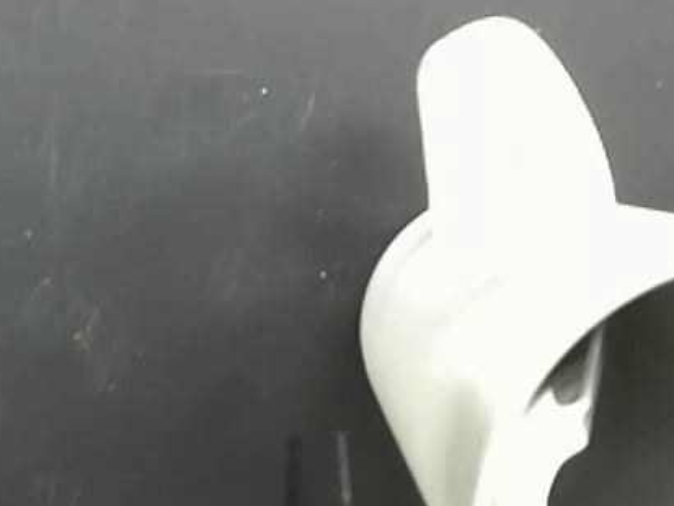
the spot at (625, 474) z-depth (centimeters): 32.8
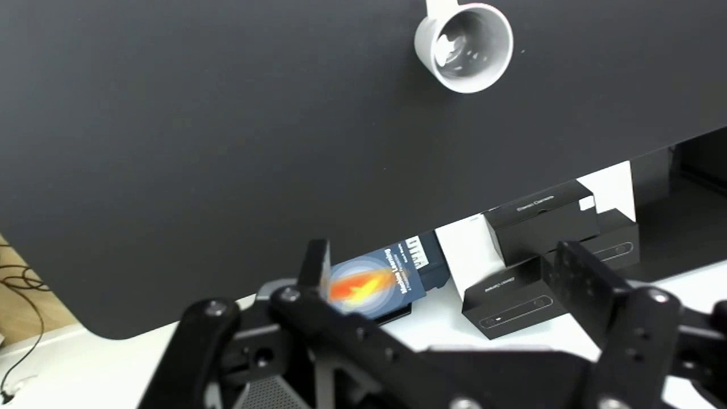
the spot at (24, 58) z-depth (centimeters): 50.4
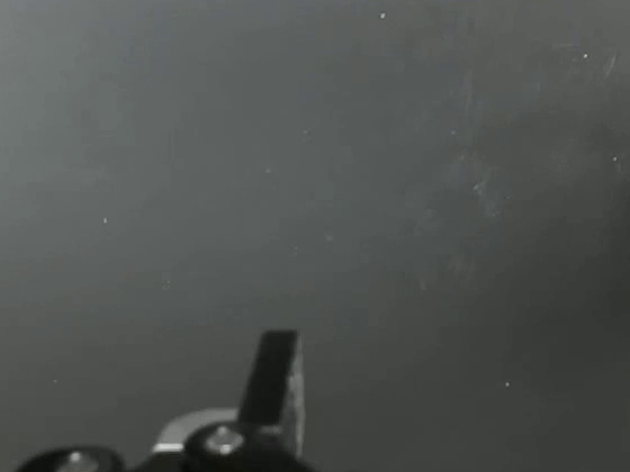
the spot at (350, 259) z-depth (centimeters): 41.3
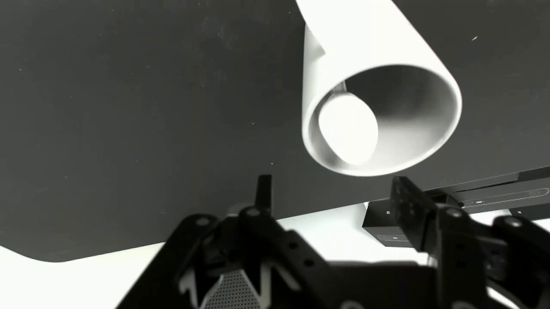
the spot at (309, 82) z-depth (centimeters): 18.2
